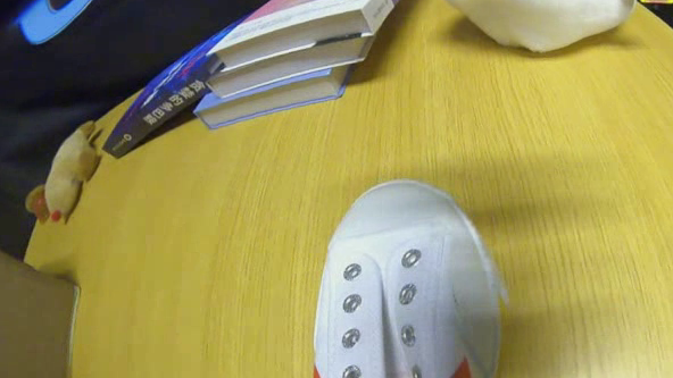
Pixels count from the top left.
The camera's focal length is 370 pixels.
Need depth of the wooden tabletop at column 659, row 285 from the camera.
13.8 cm
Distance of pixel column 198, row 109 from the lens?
40.1 cm
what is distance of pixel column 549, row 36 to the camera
25.5 cm
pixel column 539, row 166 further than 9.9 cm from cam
yes
